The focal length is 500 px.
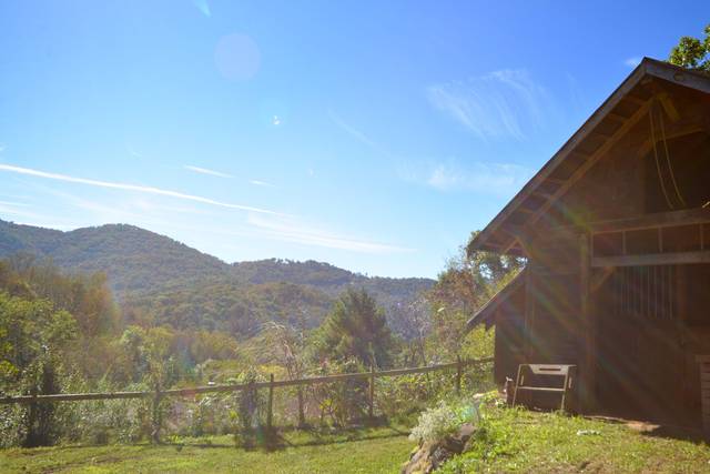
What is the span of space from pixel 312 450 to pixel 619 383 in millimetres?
7792

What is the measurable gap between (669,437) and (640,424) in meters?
0.84

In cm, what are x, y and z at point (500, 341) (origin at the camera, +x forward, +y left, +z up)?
(1352, -393, -281)

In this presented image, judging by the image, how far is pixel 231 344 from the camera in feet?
193

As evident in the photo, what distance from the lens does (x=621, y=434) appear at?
313 inches

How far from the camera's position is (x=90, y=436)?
48.0ft

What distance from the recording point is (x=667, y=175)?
959cm

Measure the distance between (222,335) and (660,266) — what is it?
194 feet

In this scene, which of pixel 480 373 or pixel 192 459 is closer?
pixel 192 459

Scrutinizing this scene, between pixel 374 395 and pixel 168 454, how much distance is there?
7354 mm

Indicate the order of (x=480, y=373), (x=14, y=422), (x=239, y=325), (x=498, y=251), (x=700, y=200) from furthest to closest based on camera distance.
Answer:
(x=239, y=325) > (x=480, y=373) > (x=14, y=422) > (x=498, y=251) > (x=700, y=200)

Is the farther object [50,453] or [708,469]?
[50,453]

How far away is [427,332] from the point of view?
113 ft

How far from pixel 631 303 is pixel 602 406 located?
227 centimetres

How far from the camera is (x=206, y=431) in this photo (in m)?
15.8

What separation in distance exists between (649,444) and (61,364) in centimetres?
1653

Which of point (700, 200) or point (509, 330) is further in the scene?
point (509, 330)

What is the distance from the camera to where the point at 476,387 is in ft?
58.6

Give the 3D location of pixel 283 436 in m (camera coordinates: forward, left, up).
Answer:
(15.05, 2.15, -6.00)

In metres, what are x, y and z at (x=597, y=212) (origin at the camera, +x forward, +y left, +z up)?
(10.09, -4.88, 0.49)

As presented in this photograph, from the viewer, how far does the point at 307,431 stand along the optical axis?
15.6 m

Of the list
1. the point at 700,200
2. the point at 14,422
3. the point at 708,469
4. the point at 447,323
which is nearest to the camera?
the point at 708,469

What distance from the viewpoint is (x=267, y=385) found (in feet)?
52.5
